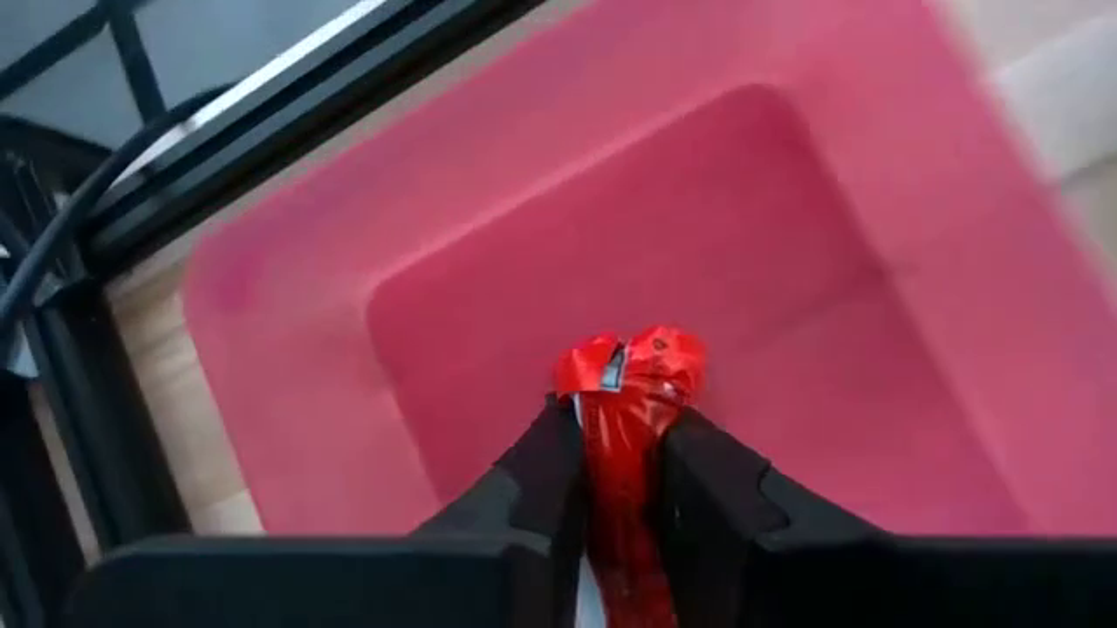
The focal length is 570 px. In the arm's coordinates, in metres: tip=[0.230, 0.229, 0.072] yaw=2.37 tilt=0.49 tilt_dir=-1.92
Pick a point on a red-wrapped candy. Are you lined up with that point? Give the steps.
Red-wrapped candy: at (630, 393)
Spot straight below the gripper: (615, 417)
Gap right in the image ≈ 0.004 m
Gap up in the image ≈ 0.006 m
Image right, in the arm's axes = (cos(yaw), sin(yaw)) = (cos(2.37), sin(2.37)) = (-0.717, 0.697)
Image up, in the arm's axes = (-sin(yaw), cos(yaw)) = (-0.697, -0.717)
Move = gap right × image right + gap up × image up = 0.004 × (-0.717, 0.697) + 0.006 × (-0.697, -0.717) = (-0.007, -0.002) m
Target = tip + move = (0.230, 0.229) + (-0.007, -0.002) = (0.223, 0.227) m
Length of the move = √((-0.007)² + (-0.002)²) = 0.007 m
Lined up (within 0.02 m)? 0.007 < 0.02, so yes
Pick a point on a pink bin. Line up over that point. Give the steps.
Pink bin: at (873, 262)
Spot straight below the gripper: (615, 417)
Gap right in the image ≈ 0.069 m
Gap up in the image ≈ 0.042 m
Image right, in the arm's axes = (cos(yaw), sin(yaw)) = (cos(2.37), sin(2.37)) = (-0.717, 0.697)
Image up, in the arm's axes = (-sin(yaw), cos(yaw)) = (-0.697, -0.717)
Move = gap right × image right + gap up × image up = 0.069 × (-0.717, 0.697) + 0.042 × (-0.697, -0.717) = (-0.079, 0.018) m
Target = tip + move = (0.230, 0.229) + (-0.079, 0.018) = (0.151, 0.247) m
Length of the move = √((-0.079)² + 0.018²) = 0.081 m
Lined up already (within 0.02 m)? 0.081 ≥ 0.02, so no
